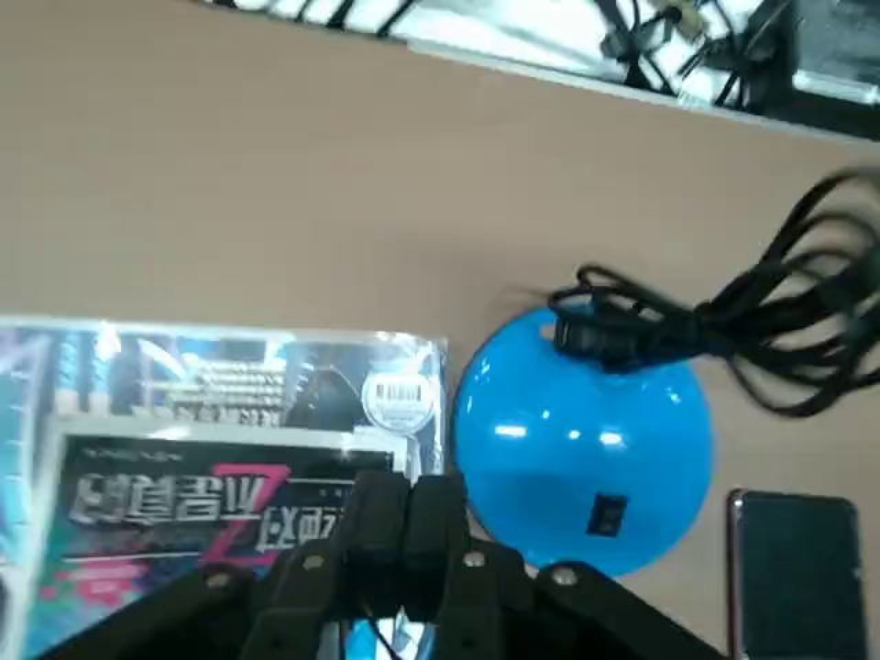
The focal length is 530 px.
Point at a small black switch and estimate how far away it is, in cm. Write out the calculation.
Pixel: (605, 517)
Edge pixels: (602, 535), (612, 495)
Size in the image = √((612 - 602)² + (535 - 495)²) = 41 px
Physical size ≈ 1.9 cm
Depth = focal length · physical size / size in the image = 530 · 1.9 / 41 = 24.6 cm
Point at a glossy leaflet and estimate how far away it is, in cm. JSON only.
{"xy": [208, 454], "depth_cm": 21.4}
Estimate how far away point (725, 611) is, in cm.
27.3
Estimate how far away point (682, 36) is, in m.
0.339
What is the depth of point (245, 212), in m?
0.269
